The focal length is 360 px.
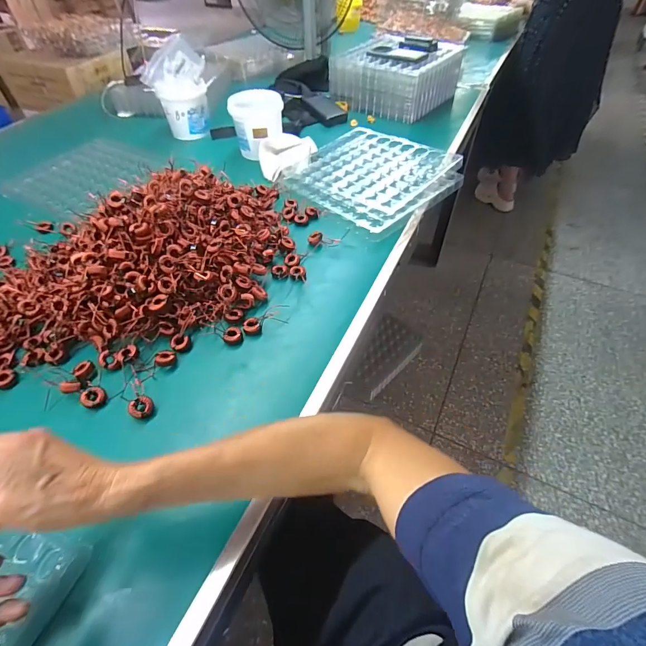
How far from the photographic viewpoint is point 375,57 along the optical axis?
3.334 ft

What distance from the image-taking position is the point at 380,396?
48.41 inches

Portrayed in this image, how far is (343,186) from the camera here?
2.466 ft

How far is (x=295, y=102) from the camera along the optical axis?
106.2cm

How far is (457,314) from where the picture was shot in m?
1.514

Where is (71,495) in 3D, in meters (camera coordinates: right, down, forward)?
(-0.186, 0.127, 0.265)

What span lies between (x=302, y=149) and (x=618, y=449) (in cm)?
129.0

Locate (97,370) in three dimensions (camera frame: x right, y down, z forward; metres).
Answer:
(-0.305, 0.064, 0.486)

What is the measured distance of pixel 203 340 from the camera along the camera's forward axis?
1.700ft

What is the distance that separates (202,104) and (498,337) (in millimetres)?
1269

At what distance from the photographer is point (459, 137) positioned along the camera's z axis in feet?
3.017

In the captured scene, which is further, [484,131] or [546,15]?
[484,131]

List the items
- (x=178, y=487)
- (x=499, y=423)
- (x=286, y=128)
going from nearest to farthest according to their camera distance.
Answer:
(x=178, y=487) < (x=286, y=128) < (x=499, y=423)

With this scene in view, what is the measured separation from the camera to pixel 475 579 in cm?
19.8

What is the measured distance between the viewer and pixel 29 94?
1.437m

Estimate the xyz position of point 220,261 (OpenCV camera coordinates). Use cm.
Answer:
(-16.3, -9.8, 57.0)

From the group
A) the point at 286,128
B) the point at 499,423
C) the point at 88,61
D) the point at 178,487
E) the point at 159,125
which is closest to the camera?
the point at 178,487

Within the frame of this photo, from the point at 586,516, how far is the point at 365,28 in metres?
2.203

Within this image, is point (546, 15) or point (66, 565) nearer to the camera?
point (66, 565)

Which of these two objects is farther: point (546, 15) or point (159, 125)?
point (546, 15)

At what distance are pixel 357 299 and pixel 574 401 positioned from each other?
1077 mm

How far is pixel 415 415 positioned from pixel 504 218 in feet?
4.298

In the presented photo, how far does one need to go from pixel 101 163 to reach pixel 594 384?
1659 millimetres
